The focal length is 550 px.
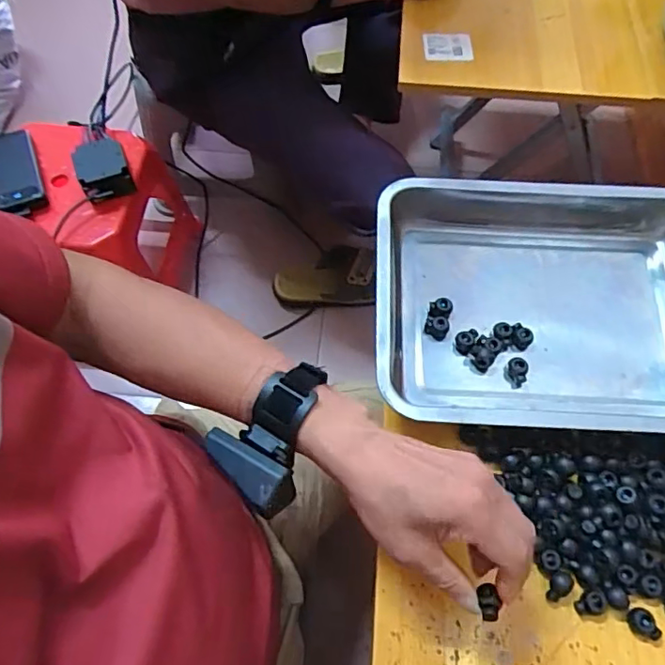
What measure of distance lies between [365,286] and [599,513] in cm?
67.5

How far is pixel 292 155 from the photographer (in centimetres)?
81.2

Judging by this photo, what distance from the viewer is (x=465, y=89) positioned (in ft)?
2.16

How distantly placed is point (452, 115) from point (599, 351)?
86.8 centimetres

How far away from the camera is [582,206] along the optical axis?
53.9 centimetres

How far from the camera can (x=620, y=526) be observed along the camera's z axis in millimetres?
409

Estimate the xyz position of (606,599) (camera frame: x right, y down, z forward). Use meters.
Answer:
(0.200, 0.195, 0.399)

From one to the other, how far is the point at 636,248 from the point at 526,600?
35.7 centimetres

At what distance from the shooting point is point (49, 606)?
0.929 ft

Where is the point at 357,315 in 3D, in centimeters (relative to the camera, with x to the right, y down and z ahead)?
(4.9, -3.4, 107.1)

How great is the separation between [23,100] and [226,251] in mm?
731

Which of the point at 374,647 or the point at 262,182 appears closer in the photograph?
the point at 374,647

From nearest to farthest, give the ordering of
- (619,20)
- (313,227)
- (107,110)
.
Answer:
(619,20), (107,110), (313,227)

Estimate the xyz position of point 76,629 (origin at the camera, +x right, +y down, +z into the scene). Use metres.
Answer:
(-0.134, 0.155, 0.286)

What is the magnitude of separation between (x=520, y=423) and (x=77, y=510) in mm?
312

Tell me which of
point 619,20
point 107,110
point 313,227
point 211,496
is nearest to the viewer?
point 211,496

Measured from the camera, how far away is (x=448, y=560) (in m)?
0.35

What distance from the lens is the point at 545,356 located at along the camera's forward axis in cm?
49.6

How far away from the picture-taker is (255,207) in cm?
112.2

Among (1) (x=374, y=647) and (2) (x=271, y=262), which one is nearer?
(1) (x=374, y=647)

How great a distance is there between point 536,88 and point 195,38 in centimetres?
49.4

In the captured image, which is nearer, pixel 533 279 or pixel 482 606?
pixel 482 606

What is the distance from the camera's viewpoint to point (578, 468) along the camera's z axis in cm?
43.7
